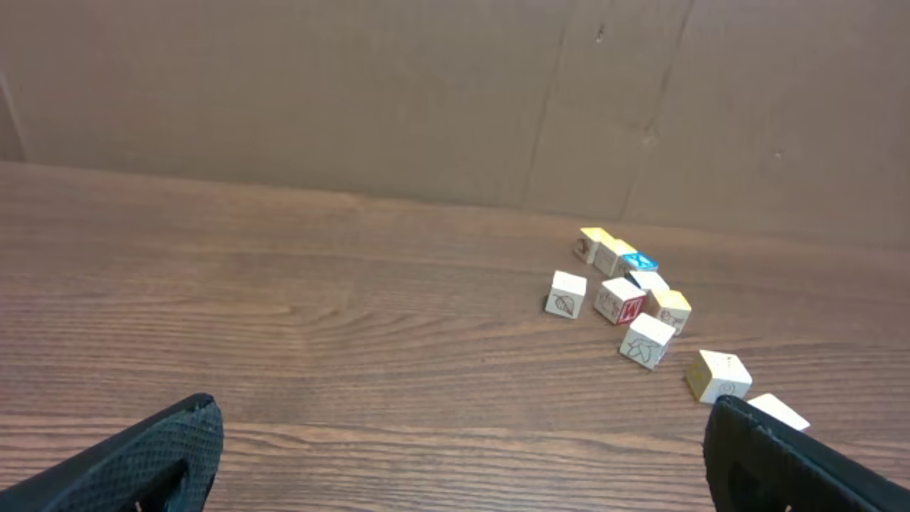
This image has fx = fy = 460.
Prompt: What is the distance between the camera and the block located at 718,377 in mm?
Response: Approx. 340 mm.

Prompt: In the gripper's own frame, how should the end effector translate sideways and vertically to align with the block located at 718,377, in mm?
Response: Right: 195 mm and down: 158 mm.

